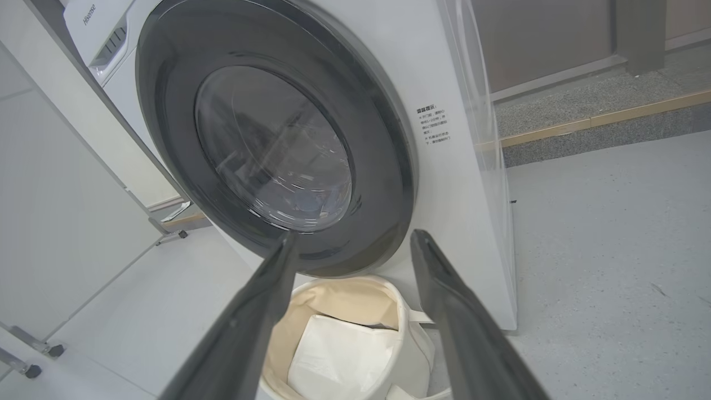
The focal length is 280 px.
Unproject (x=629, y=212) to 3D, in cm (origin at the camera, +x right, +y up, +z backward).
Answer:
(65.9, -2.9, -64.0)

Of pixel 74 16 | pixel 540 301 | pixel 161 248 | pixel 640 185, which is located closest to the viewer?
pixel 74 16

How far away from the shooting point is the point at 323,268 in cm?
52.5

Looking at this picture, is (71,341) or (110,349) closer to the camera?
(110,349)

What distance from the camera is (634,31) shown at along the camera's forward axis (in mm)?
843

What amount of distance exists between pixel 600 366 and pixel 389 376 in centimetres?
37.1

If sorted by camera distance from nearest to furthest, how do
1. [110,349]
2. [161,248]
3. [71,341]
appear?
[110,349], [71,341], [161,248]

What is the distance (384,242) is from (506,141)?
0.716 meters

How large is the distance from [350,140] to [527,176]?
77.6cm

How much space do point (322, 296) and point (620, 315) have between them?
1.872 feet

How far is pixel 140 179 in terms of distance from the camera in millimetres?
1872

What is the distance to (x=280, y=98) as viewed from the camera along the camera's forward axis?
0.397 meters

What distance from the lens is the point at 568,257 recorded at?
617 millimetres

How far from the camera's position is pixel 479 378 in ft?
0.183

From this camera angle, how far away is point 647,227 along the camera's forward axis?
589 mm

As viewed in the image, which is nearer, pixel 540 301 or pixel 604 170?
pixel 540 301

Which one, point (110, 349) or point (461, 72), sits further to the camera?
point (110, 349)

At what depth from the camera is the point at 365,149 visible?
34.8 centimetres

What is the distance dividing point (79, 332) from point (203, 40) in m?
1.927

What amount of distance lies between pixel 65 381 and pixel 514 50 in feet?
7.432

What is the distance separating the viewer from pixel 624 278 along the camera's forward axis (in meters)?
0.531

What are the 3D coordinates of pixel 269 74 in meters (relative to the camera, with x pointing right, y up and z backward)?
(-0.113, 0.165, -0.357)

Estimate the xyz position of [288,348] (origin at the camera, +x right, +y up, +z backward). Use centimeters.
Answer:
(-14.0, -31.1, -57.6)
